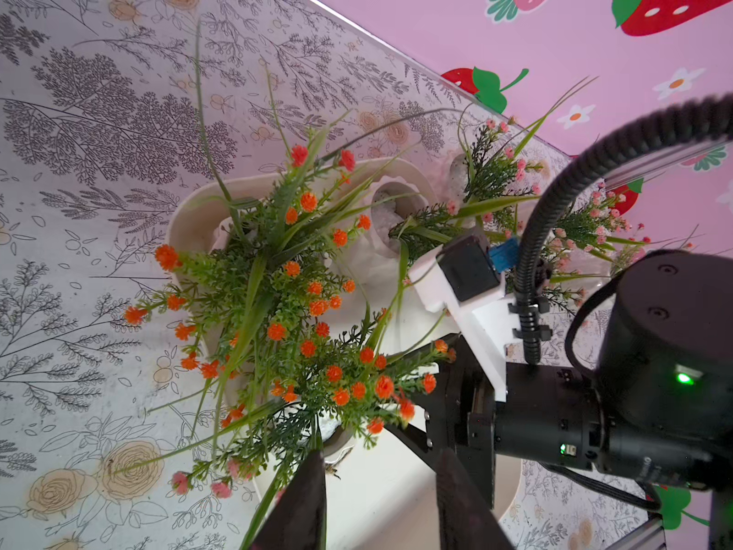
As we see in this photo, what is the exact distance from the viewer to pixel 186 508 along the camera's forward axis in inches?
9.74

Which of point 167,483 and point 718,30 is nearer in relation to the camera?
point 167,483

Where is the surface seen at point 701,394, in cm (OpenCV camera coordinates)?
(13.7, 4.6, 11.6)

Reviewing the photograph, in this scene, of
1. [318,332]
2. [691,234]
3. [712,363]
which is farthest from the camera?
[691,234]

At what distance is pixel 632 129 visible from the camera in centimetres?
9.3

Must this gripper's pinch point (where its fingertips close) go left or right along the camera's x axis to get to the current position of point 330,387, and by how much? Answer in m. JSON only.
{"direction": "left", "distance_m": 0.024}

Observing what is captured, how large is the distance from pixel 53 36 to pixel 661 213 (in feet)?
3.249

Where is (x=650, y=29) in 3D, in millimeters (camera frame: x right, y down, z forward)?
(405, -326, 424)

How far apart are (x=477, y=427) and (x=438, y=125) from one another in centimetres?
40.8

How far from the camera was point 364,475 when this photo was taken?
1.026 feet

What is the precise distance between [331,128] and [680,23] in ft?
1.677

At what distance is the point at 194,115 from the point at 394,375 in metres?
0.297

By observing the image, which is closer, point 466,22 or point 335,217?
point 335,217

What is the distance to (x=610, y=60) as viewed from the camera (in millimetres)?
469

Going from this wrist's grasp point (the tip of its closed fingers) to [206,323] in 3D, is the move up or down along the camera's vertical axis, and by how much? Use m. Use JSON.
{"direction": "up", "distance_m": 0.030}

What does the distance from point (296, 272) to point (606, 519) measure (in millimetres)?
686

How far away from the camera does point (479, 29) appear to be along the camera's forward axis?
1.435 feet

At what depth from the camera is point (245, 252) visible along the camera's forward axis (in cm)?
17.5

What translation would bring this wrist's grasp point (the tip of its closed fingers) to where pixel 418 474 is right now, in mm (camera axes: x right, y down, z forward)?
(55, 161, 249)

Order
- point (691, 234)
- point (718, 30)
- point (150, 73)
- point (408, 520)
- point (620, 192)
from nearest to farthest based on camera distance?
point (150, 73) < point (408, 520) < point (718, 30) < point (691, 234) < point (620, 192)

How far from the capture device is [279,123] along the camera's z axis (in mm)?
343

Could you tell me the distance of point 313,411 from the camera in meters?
0.176

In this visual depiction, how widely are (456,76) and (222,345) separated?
533 mm

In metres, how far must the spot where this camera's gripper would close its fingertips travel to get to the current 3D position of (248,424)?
0.108

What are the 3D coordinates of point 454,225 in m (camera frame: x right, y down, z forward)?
(0.078, -0.040, 0.268)

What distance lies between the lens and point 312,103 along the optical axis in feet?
1.201

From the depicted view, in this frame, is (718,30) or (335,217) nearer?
(335,217)
